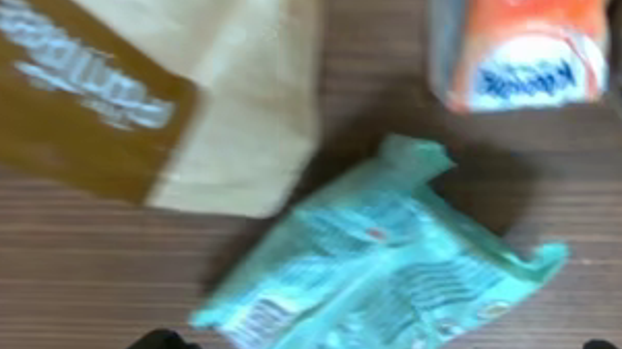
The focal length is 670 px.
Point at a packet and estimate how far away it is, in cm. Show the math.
Position in the image: (375, 275)
Edge pixels: (300, 206), (438, 345)
Size in the image = √((438 - 300)² + (345 - 206)²) = 196 px
True size ≈ 7.0 cm
Depth = focal length · true size / size in the image = 670 · 7.0 / 196 = 23.9 cm
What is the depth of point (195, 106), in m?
0.184
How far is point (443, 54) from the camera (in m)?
0.218
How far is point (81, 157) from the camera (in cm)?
20.0
